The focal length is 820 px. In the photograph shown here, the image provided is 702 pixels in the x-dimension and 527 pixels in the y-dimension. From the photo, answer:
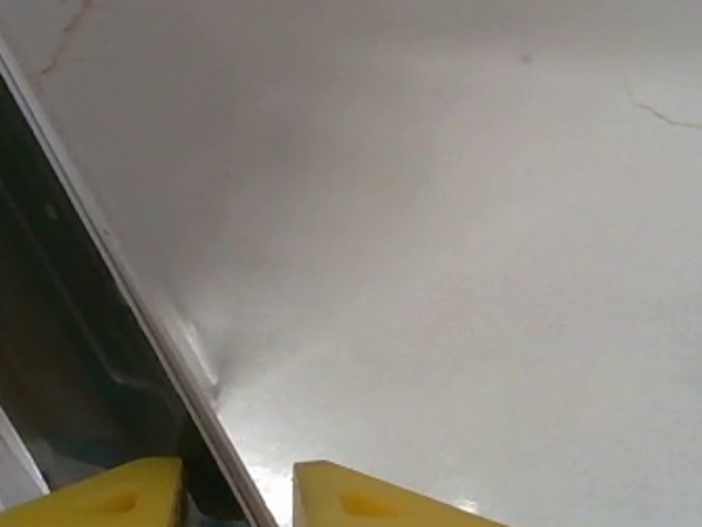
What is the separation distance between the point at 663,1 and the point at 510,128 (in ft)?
0.10

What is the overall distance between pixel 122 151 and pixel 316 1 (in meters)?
0.04

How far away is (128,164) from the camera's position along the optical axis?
0.461 ft

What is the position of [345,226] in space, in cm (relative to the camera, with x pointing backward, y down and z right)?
(-14.7, -0.7, -0.1)

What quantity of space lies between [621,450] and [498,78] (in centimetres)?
7.6

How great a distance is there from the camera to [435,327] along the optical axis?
155 mm

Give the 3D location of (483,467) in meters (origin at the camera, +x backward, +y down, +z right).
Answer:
(-0.166, 0.039, 0.025)

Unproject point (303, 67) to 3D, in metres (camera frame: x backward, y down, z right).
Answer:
(-0.137, -0.033, -0.008)

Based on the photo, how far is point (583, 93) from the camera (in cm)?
14.2

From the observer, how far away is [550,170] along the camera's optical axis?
0.15m

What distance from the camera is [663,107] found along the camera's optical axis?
0.14 m

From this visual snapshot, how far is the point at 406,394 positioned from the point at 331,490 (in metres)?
0.08

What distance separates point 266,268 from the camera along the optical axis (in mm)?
149

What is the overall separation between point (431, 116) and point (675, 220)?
4.6 centimetres

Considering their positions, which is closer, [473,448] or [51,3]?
[51,3]

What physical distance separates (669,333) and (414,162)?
0.06 metres

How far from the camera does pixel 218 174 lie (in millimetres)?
142

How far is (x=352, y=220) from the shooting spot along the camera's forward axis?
5.79 inches

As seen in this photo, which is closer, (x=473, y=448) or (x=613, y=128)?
(x=613, y=128)

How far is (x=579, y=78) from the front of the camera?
14.1cm

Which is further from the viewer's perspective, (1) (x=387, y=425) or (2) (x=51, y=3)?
(1) (x=387, y=425)
